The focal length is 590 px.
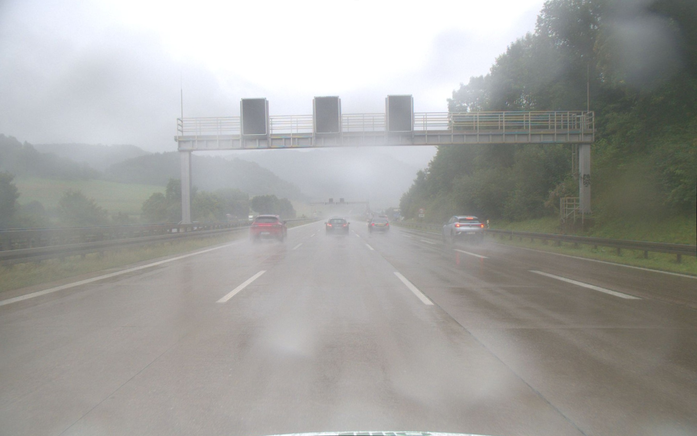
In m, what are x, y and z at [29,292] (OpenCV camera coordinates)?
(-7.06, 1.62, 12.76)

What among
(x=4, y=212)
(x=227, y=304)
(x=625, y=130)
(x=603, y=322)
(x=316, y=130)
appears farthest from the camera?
(x=4, y=212)

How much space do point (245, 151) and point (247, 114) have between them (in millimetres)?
2003

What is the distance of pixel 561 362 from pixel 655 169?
2533 cm

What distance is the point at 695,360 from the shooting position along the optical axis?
249 inches

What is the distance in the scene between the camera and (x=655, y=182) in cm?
2786

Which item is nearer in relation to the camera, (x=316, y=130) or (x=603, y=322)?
(x=603, y=322)

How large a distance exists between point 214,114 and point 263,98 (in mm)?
2870

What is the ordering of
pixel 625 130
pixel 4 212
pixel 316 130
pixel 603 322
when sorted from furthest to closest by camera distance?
pixel 4 212 > pixel 625 130 > pixel 316 130 > pixel 603 322

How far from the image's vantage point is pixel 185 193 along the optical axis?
3382 cm

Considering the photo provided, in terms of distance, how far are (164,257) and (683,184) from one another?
2167 centimetres

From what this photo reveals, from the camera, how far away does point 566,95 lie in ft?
163

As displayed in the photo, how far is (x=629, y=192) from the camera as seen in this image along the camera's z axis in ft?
101

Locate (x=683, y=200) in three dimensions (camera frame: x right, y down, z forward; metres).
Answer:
(14.18, -0.59, 25.27)

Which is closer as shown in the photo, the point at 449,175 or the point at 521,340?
the point at 521,340

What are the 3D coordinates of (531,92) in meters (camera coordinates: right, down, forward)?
(18.15, -11.85, 59.94)

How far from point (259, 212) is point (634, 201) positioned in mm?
20262

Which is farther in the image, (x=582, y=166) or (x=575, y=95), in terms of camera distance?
(x=575, y=95)

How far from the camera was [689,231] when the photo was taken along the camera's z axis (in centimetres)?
2403

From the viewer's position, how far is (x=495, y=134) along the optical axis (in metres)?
34.1

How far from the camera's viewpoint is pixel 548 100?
187 ft

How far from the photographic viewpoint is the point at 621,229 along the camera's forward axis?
98.5ft

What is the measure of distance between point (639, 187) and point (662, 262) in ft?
38.0
